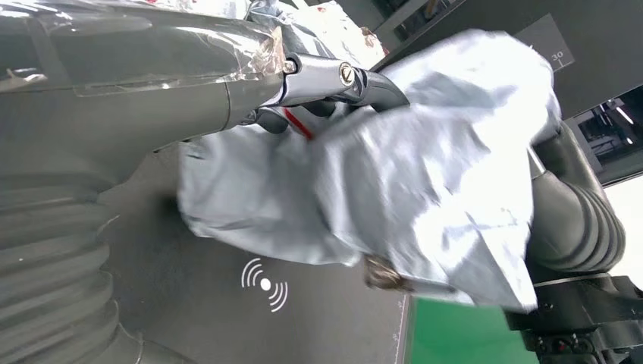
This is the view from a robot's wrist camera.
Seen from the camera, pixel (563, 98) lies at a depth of 257 mm.
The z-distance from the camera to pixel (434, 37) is 263 mm.
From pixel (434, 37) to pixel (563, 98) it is 113 mm.
